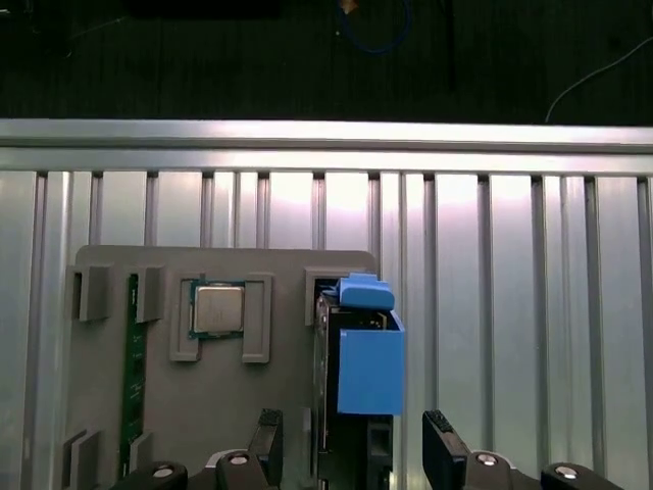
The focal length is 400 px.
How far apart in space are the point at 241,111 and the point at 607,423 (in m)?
1.04

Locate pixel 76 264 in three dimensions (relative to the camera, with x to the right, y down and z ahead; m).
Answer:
(-0.157, 0.010, 0.251)

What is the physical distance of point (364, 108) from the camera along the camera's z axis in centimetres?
109.9

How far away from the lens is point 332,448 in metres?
0.13

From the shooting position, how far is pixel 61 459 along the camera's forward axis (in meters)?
0.24

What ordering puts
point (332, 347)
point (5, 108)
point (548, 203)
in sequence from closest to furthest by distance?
point (332, 347), point (548, 203), point (5, 108)

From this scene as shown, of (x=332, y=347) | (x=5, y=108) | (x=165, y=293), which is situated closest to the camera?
(x=332, y=347)

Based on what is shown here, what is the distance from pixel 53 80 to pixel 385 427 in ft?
4.40

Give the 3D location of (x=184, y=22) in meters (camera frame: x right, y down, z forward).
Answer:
(-0.392, -0.622, 1.099)

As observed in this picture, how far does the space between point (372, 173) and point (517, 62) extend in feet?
3.58

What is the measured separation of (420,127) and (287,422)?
0.23 m

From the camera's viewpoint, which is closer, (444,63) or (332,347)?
(332,347)

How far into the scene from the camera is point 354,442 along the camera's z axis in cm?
12.9

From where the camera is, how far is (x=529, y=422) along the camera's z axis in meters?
0.28

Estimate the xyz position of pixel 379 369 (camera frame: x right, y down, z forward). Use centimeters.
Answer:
(1.6, 3.7, 12.6)

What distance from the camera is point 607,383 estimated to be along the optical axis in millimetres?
282

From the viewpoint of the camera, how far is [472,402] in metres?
0.28

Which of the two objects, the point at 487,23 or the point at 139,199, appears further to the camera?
the point at 487,23

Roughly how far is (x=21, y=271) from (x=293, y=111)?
91.0 cm

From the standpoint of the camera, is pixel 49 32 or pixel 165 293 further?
pixel 49 32

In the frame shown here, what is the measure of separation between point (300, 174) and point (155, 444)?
20.8cm

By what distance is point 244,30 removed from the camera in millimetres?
1100

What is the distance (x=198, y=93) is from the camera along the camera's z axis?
1.09 meters
